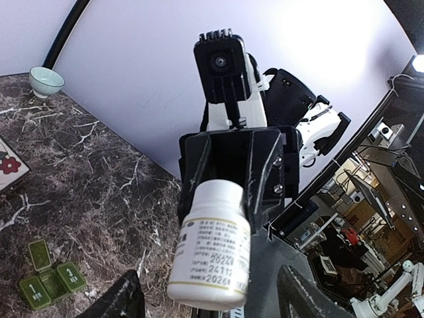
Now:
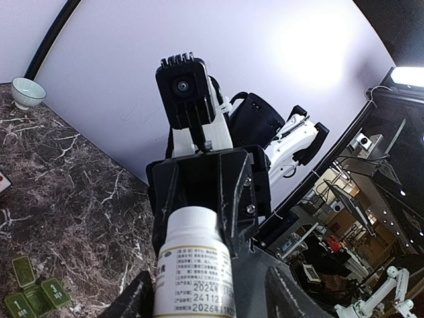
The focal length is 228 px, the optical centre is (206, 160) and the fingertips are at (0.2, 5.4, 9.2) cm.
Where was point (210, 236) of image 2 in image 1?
[233, 211]
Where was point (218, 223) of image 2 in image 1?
[244, 199]
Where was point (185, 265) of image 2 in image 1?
[206, 237]
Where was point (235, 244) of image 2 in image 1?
[257, 221]
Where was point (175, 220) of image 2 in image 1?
[201, 191]
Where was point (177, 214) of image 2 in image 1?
[204, 186]
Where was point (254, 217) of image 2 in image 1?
[281, 198]
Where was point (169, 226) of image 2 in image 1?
[195, 197]
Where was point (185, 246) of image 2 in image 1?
[208, 218]
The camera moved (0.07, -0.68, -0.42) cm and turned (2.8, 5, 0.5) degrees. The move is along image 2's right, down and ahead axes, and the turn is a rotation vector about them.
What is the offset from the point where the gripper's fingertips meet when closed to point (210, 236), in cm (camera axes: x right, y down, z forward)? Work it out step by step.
Same point in image 1: (233, 211)
Lens distortion: too large to triangulate
Depth ≈ 9.6 cm
Right of the camera ≈ 0.2 cm
Down from the camera ≈ 3.4 cm
From the fingertips = (right, down, depth) - fingertips = (0.2, 3.4, 9.6) - (0.2, 5.4, 9.2) = (0.0, -2.0, 0.4) cm
If I closed now, would that point be between the fingertips? maybe
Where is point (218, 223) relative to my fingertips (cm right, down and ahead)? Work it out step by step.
Same point in image 1: (244, 199)
Lens distortion: too large to triangulate
Depth ≈ 10.7 cm
Right of the camera = (x - centre x) · depth / focal length = (218 - 206) · 10.7 / 228 = 0.6 cm
Down from the camera = (y - centre y) · depth / focal length = (223 - 160) · 10.7 / 228 = 3.0 cm
From the fingertips = (right, down, depth) - fingertips = (0.6, 3.0, 10.7) - (0.2, 5.4, 9.2) = (0.4, -2.4, 1.5) cm
If I closed now, would that point be between the fingertips? no
